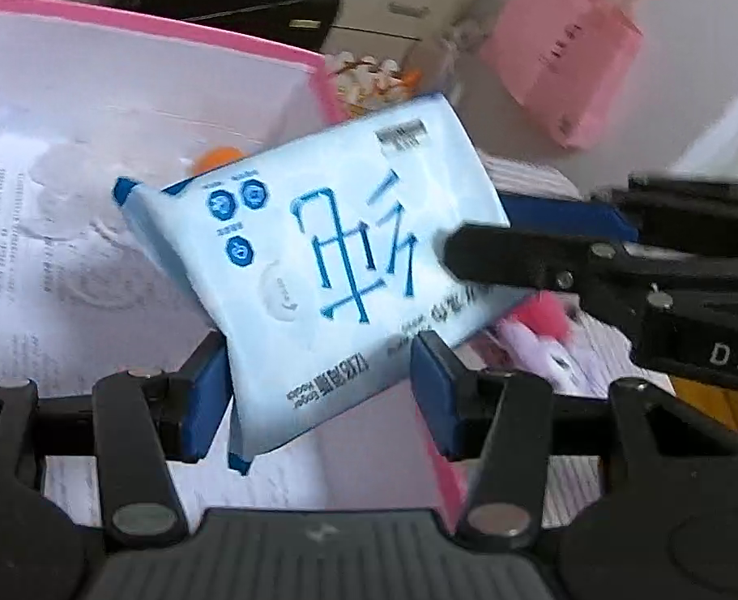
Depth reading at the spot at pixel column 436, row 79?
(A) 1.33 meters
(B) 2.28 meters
(A) 1.33 meters
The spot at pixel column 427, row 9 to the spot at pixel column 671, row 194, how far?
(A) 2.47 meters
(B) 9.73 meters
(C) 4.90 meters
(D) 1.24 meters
(D) 1.24 meters
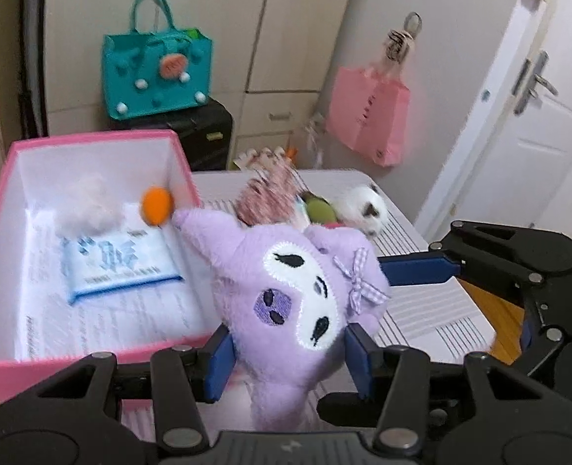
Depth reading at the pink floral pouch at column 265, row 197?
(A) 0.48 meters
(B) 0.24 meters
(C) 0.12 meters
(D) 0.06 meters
(A) 0.48 meters
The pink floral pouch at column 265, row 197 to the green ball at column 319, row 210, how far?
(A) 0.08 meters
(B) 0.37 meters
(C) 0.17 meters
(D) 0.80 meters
(A) 0.08 meters
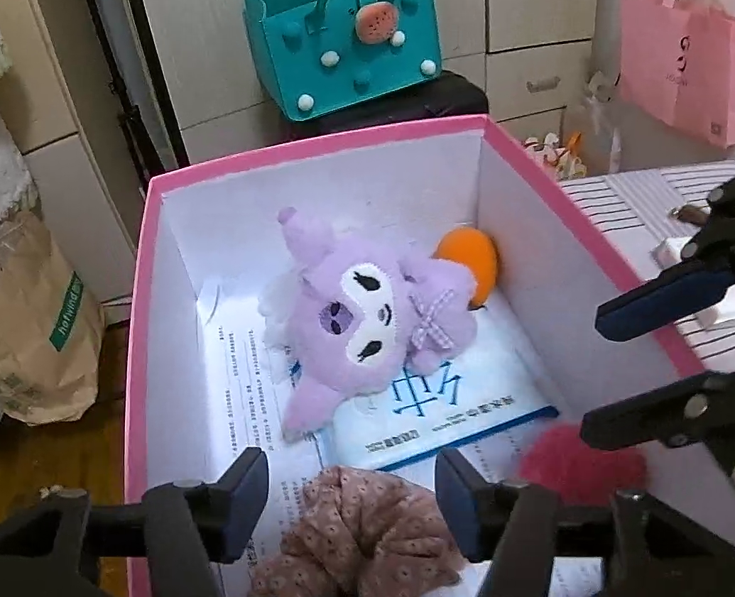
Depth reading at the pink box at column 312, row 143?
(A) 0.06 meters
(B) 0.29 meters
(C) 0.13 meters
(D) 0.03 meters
(B) 0.29 meters
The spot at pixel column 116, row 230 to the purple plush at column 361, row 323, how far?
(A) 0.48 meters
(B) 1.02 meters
(B) 1.02 meters
